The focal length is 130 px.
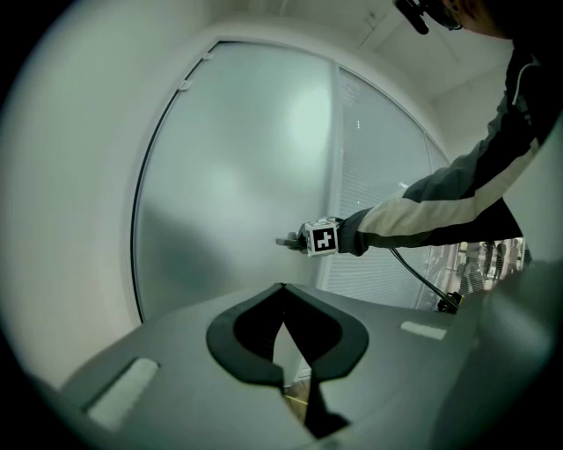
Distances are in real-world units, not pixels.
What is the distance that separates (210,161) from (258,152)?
0.631 ft

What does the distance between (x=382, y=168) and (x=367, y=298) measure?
29.97 inches

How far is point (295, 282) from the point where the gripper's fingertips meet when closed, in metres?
0.466

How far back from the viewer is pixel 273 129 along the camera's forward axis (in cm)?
50.3

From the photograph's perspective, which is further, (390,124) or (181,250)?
(390,124)

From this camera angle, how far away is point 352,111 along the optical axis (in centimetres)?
58.2

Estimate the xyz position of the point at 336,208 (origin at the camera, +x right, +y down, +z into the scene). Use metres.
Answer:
(0.237, -0.063, 0.549)

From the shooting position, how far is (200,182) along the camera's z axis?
452 millimetres

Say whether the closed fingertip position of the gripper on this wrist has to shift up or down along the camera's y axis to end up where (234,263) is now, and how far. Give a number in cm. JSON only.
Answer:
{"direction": "down", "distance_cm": 10.0}

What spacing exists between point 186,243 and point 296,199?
1.520ft

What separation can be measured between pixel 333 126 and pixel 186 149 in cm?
68.0

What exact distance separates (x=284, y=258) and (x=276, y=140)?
496 mm

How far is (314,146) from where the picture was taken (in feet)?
1.772

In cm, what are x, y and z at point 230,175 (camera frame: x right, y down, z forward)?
(-19.8, -18.5, 47.5)

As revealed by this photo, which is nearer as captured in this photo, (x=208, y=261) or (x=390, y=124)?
(x=208, y=261)

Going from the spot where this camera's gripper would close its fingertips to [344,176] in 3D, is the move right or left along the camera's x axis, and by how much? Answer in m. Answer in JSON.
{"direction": "right", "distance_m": 0.283}

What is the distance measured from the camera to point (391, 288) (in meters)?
0.679

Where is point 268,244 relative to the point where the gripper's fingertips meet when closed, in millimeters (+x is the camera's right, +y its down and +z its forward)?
(-58, 30, 397)

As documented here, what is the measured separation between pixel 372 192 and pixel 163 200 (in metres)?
0.976

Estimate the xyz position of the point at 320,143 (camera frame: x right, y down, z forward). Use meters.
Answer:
(0.179, -0.368, 0.545)

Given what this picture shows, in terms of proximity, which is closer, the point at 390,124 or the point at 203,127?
the point at 203,127

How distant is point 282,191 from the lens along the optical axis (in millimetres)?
515

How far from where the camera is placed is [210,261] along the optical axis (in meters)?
0.459

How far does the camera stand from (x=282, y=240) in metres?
0.507

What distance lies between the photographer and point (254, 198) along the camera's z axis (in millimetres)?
494
